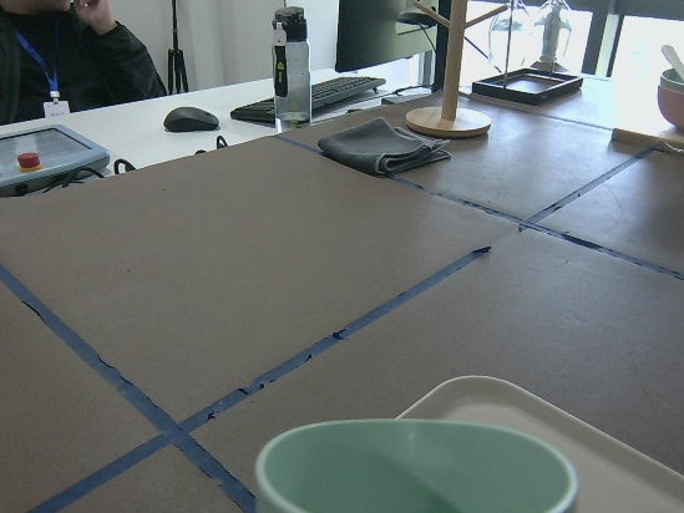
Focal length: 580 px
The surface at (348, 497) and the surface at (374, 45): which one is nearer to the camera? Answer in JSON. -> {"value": "surface at (348, 497)"}
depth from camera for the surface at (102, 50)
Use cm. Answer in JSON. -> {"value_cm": 155.8}
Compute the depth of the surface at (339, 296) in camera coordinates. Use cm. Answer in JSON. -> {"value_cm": 44.8}
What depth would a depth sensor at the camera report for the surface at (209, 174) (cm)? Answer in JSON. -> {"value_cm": 68.3}
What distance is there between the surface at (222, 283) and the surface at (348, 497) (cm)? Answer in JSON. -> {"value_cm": 31.7}
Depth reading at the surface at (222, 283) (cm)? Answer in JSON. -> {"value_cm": 46.6}
